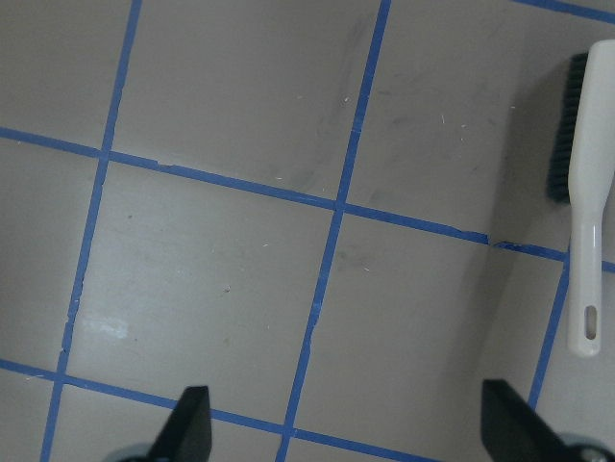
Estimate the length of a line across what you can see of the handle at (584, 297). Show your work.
Actual span ≈ 12.3 cm
Edges: (584, 211), (584, 356)
Span in pixels = 356 - 211 = 145 px
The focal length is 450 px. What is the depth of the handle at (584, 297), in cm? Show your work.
Distance = focal length × actual span / span in pixels = 450 × 12.3 / 145 = 38.2 cm
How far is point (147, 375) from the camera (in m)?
0.46
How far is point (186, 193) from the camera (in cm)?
45.3
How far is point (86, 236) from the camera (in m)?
0.46
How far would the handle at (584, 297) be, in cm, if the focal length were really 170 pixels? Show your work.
Distance = focal length × actual span / span in pixels = 170 × 12.3 / 145 = 14.4 cm
